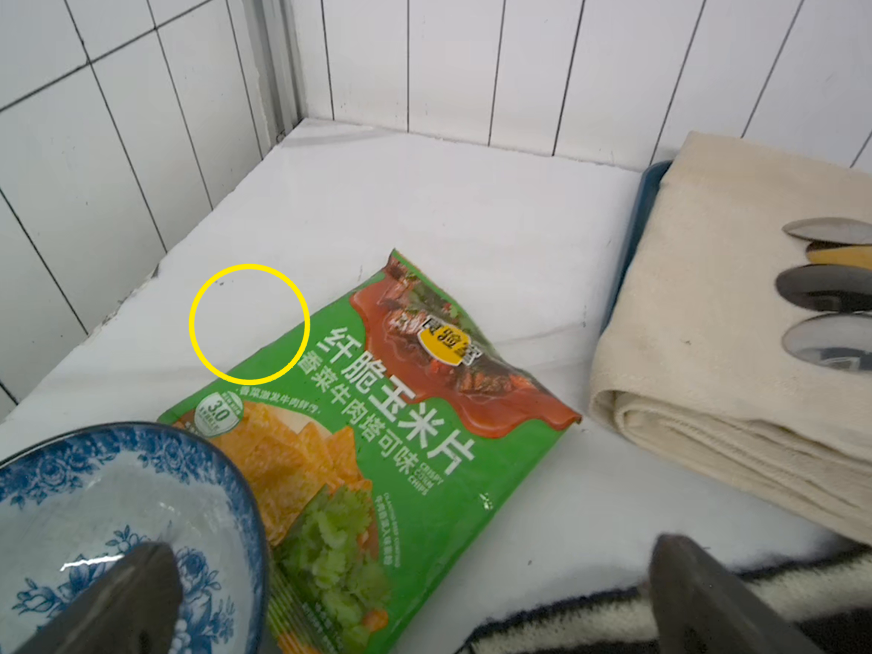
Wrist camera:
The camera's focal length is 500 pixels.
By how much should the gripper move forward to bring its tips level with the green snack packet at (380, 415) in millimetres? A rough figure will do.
113

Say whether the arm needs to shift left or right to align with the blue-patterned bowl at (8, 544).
left

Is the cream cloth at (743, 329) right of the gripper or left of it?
right

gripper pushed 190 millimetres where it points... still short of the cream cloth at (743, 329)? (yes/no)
No

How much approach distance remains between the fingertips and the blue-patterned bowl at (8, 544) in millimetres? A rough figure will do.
56

